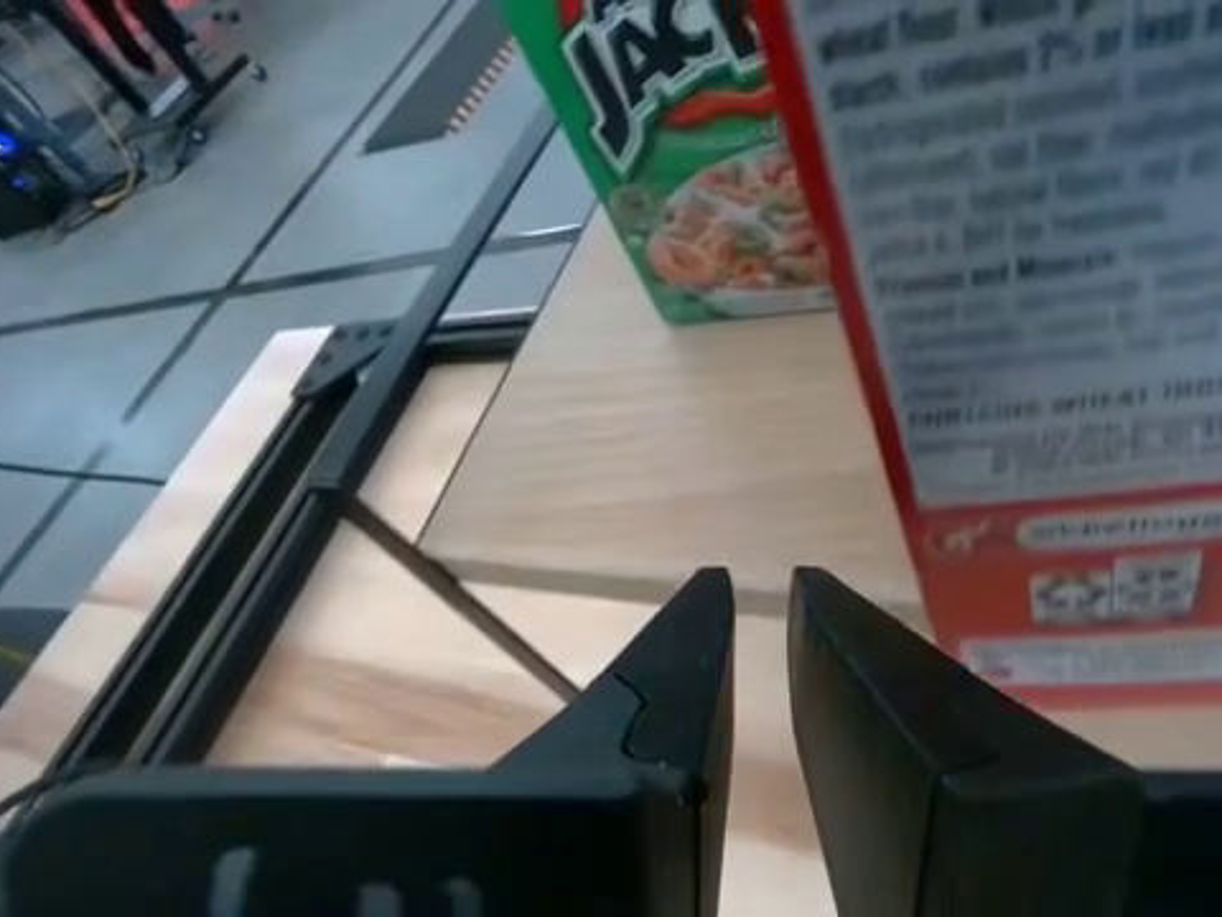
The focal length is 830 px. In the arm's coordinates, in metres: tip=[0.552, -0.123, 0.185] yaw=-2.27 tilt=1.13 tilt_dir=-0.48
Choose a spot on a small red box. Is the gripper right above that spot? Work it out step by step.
Small red box: pixel (1134, 334)
Spot straight below the gripper: (992, 913)
Gap right in the image ≈ 0.046 m
Gap up in the image ≈ -0.005 m, ignoring height (the point only appears above the landing spot because of the viewpoint)
Image right, in the arm's axes = (cos(yaw), sin(yaw)) = (cos(-2.27), sin(-2.27)) = (-0.644, -0.765)
Image up, in the arm's axes = (-sin(yaw), cos(yaw)) = (0.765, -0.644)
Move = gap right · image right + gap up · image up = 0.046 · (-0.644, -0.765) + (-0.005) · (0.765, -0.644) = (-0.033, -0.032) m
New position = tip + move = (0.552, -0.123) + (-0.033, -0.032) = (0.519, -0.155) m
Length of the move = √((-0.033)² + (-0.032)²) = 0.046 m
Lined up (within 0.02 m)? 0.046 ≥ 0.02, so no
